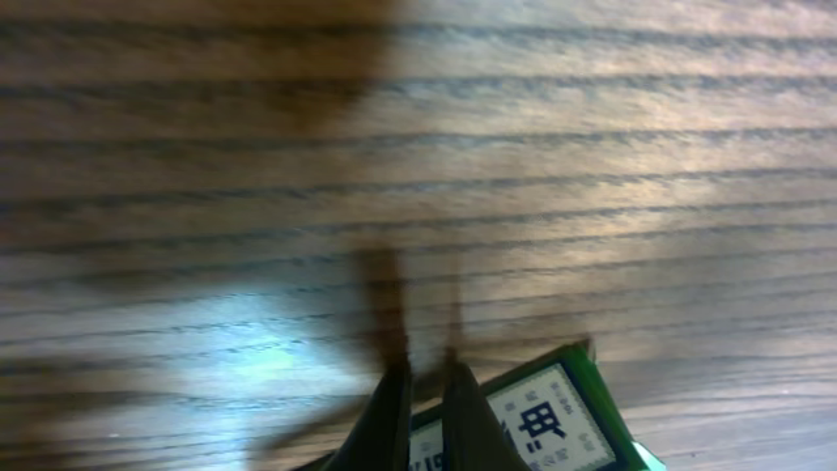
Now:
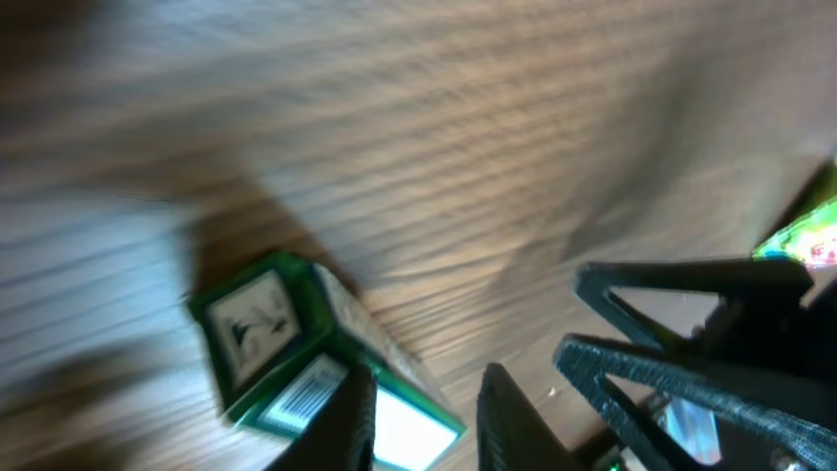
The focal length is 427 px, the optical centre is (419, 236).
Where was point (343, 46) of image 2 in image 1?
[477, 29]
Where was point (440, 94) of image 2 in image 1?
[599, 132]
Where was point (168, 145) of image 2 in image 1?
[200, 120]
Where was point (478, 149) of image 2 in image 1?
[629, 221]
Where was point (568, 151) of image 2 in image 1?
[754, 250]
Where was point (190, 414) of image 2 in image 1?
[178, 454]
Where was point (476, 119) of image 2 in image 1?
[640, 179]
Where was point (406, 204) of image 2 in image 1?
[508, 272]
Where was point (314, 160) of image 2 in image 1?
[398, 185]
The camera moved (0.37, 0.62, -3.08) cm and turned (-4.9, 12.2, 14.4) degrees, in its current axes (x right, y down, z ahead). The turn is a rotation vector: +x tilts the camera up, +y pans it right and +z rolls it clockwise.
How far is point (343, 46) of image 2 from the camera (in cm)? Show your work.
Same point in image 1: (477, 29)
Lens distortion: small
With the camera's turn undone = (477, 29) rotated by (4.9, -12.2, -14.4) degrees = (326, -16)
Parallax in y = -16 - 46 = -62 px
Pixels from centre = -16 - 236 = -252 px
Depth = (focal length * move down - pixels from centre * move ahead) / parallax = (427 * 0.62 - (-252) * (-3.08)) / (-62) = (264.74 - 776.16) / (-62) = -511.42 / (-62) = 8.2 cm
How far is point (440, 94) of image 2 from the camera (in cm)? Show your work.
Same point in image 1: (599, 132)
Lens distortion: small
With the camera's turn undone = (599, 132) rotated by (4.9, -12.2, -14.4) degrees = (469, 70)
Parallax in x = 469 - 440 = 29 px
Pixels from centre = 469 - 419 = 50 px
Depth = (focal length * move right - pixels from centre * move ahead) / parallax = (427 * 0.37 - 50 * (-3.08)) / 29 = (157.99 - (-154)) / 29 = 311.99 / 29 = 10.8 cm
